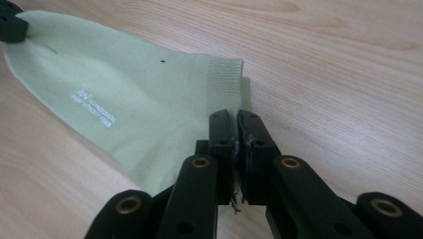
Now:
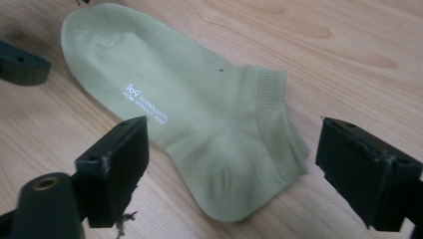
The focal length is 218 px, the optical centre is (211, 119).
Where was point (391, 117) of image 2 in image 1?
[293, 53]
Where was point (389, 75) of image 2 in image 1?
[291, 17]
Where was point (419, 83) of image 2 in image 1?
[317, 19]
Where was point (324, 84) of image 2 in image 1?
[235, 35]
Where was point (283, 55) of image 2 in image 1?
[198, 16]
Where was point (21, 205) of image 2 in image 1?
on the gripper
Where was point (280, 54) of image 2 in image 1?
[195, 16]
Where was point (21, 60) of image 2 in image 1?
moved
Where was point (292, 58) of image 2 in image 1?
[206, 18]
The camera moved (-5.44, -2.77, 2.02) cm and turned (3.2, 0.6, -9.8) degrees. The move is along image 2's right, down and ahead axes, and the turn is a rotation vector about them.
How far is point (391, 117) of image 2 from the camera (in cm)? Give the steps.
Match in image 1: (293, 53)
Lens distortion: small
With the camera's turn undone = (293, 53) rotated by (-3.2, -0.6, 9.8) degrees = (298, 81)
Shift in x = 298 - 391 = -93 px
Pixels from centre = 298 - 211 = 87 px
Depth = (focal length * move right - pixels from centre * move ahead) / shift = (218 * (-5.44) - 87 * 2.02) / (-93) = (-1185.92 - 175.74) / (-93) = -1361.66 / (-93) = 14.6 cm
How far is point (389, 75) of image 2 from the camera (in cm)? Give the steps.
Match in image 1: (291, 17)
Lens distortion: small
With the camera's turn undone = (291, 17) rotated by (-3.2, -0.6, 9.8) degrees = (301, 46)
Shift in x = 301 - 389 = -88 px
Pixels from centre = 301 - 211 = 90 px
Depth = (focal length * move right - pixels from centre * move ahead) / shift = (218 * (-5.44) - 90 * 2.02) / (-88) = (-1185.92 - 181.8) / (-88) = -1367.72 / (-88) = 15.5 cm
